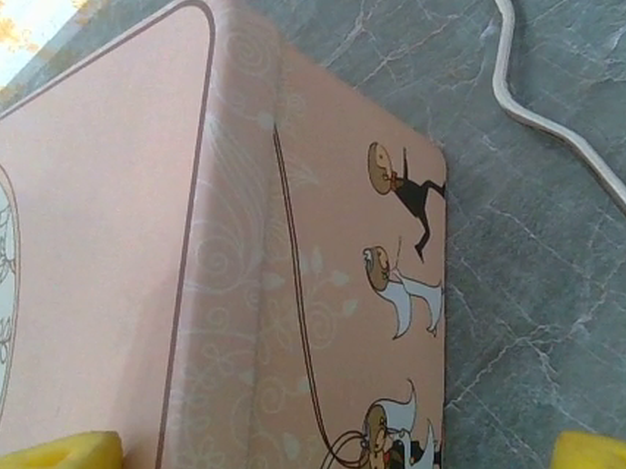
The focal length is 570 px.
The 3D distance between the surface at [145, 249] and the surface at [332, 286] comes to 4 centimeters.
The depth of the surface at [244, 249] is 10 centimeters.
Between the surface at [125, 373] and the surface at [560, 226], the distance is 11 centimeters.
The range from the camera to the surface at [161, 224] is 10 centimeters.
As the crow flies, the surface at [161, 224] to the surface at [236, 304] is 2 centimeters.
